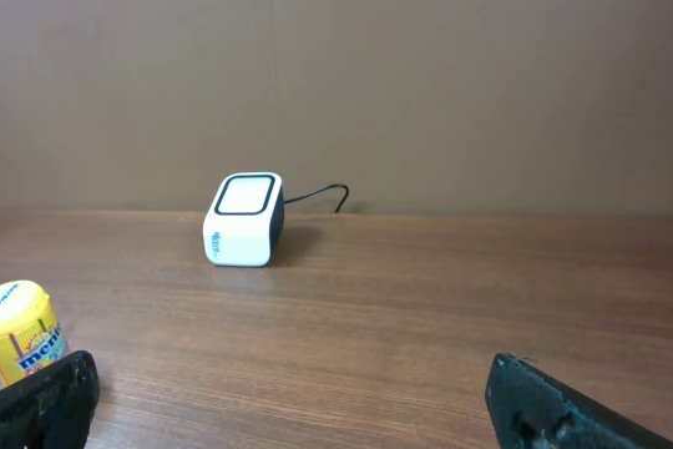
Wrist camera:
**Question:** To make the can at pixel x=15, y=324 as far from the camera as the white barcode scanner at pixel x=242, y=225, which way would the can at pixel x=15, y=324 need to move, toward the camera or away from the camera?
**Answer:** away from the camera

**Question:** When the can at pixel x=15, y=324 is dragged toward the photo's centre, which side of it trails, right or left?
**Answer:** left

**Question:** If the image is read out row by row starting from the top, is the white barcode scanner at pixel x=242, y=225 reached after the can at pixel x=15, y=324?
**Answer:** no

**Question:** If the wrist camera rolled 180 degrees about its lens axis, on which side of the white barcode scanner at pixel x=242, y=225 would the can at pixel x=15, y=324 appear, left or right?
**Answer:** right

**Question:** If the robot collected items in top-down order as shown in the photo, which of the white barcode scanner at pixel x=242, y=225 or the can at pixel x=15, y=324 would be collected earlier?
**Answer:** the white barcode scanner

